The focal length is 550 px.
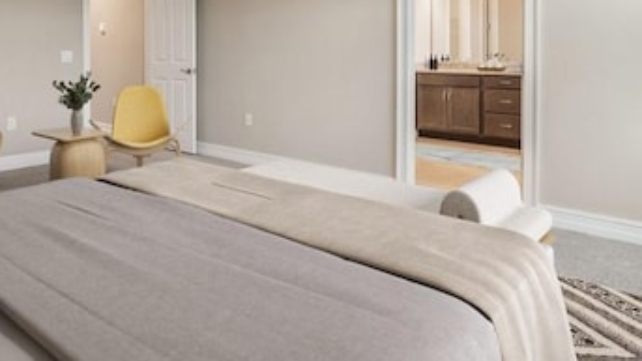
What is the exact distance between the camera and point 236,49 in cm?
551

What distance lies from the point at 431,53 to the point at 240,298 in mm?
7352

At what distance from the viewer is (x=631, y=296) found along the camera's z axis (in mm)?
2843

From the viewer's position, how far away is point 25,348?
3.35 feet

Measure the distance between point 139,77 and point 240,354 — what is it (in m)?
6.53

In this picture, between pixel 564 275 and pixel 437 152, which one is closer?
pixel 564 275

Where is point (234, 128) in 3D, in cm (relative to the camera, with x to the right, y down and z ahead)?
(-91, -55, 567)

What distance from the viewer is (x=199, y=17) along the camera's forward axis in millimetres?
5747

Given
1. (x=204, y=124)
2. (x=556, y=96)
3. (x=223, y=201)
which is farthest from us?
(x=204, y=124)

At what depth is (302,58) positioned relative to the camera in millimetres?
5053

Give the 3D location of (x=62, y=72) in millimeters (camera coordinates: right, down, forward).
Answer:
(-2630, -1094, 5222)

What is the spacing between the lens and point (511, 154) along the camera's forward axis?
6.60 meters

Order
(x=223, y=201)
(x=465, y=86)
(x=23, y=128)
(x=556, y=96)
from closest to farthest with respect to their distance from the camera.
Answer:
(x=223, y=201) < (x=556, y=96) < (x=23, y=128) < (x=465, y=86)

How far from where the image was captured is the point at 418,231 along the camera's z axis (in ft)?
5.35

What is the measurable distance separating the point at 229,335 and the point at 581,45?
11.1 ft

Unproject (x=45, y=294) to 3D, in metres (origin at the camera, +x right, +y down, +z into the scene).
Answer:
(-0.60, 0.25, 1.15)

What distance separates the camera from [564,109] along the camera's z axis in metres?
3.81

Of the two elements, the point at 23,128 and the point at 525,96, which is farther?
the point at 23,128

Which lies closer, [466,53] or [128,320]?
[128,320]

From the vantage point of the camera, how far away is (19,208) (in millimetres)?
1730

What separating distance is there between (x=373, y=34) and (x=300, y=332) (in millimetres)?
3821

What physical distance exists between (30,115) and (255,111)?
7.28 feet

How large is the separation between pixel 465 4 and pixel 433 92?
54.7 inches
